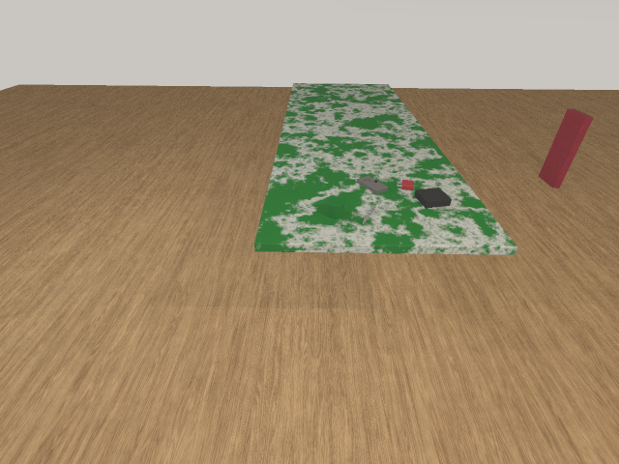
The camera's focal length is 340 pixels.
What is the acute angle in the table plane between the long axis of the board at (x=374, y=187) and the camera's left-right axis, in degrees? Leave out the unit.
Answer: 57
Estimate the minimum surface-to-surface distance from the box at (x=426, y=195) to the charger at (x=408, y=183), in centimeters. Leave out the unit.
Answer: 4
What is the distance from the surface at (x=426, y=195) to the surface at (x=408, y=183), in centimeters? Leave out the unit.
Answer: 10
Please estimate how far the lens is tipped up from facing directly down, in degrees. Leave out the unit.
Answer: 55
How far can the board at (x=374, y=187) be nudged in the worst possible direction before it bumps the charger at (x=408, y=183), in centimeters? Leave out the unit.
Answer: 4
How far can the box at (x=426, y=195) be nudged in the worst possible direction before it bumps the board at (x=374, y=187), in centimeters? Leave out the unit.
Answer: 9
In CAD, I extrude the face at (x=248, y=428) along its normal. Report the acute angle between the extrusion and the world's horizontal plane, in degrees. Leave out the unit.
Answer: 90
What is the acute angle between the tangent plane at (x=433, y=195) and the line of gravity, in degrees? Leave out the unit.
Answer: 89
